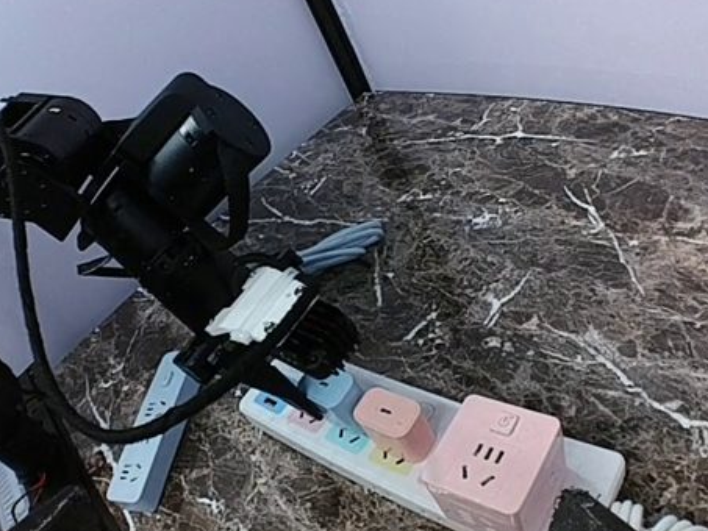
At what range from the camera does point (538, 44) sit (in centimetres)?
64.3

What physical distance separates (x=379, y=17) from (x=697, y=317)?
26.42 inches

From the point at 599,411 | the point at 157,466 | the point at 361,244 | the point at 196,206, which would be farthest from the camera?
the point at 361,244

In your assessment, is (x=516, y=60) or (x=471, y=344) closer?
(x=471, y=344)

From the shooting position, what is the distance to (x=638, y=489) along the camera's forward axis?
0.289 metres

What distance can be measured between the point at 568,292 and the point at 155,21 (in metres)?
0.655

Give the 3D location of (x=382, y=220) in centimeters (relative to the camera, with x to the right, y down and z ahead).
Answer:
(3.2, -5.1, 60.8)

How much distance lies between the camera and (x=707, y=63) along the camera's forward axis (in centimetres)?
48.9

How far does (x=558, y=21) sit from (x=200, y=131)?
0.531 meters

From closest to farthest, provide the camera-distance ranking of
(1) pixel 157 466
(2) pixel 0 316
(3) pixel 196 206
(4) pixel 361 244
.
1. (3) pixel 196 206
2. (1) pixel 157 466
3. (4) pixel 361 244
4. (2) pixel 0 316

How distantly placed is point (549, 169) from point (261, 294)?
0.393 meters

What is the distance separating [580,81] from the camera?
2.080 feet

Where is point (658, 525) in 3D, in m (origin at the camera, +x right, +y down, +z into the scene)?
(0.171, 0.144, 0.242)

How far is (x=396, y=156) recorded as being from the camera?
0.705m

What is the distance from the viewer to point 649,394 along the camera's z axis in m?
0.334

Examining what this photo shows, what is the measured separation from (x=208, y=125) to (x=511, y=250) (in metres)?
0.326

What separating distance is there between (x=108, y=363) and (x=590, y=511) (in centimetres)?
63.3

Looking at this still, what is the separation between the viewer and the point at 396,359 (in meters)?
0.452

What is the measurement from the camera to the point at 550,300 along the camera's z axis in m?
0.432

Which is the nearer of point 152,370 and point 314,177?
point 152,370

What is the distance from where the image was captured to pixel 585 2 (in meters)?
0.551

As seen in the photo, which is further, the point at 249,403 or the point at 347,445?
the point at 249,403

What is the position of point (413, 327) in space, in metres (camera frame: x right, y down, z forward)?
(0.053, 0.055, 0.472)
